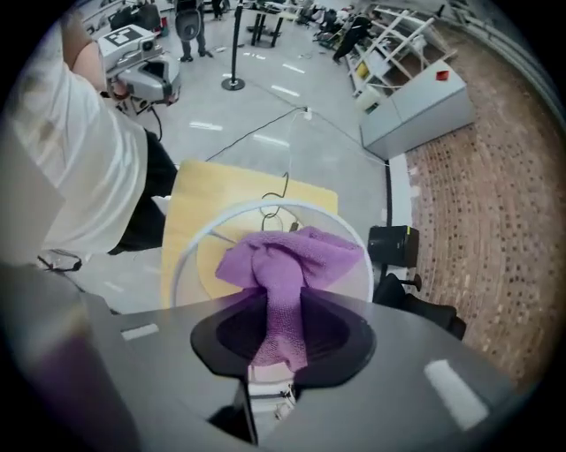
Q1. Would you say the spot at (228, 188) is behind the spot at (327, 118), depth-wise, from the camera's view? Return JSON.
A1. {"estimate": false}

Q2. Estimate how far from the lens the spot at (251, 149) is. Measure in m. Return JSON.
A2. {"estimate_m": 1.16}

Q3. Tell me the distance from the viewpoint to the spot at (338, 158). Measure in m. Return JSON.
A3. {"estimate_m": 1.46}

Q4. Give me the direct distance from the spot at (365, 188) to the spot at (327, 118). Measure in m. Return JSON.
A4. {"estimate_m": 1.06}

